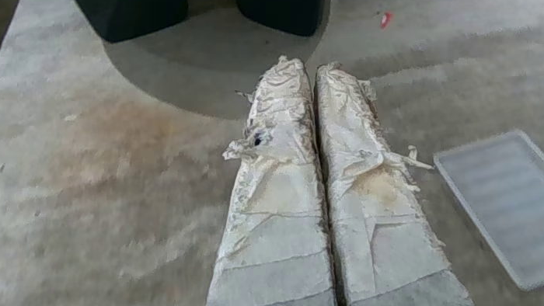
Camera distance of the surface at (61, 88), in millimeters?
Around 1183mm.
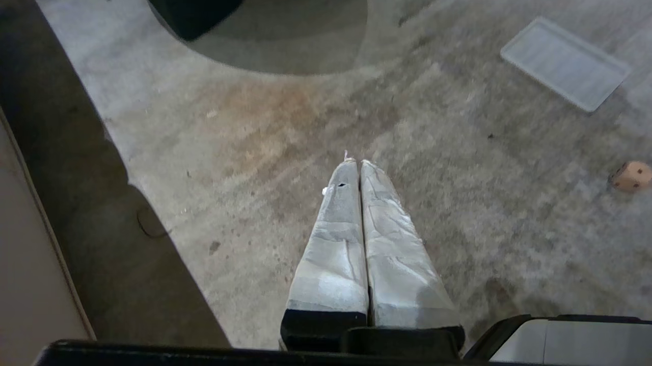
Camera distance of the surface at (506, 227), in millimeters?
Around 699mm.
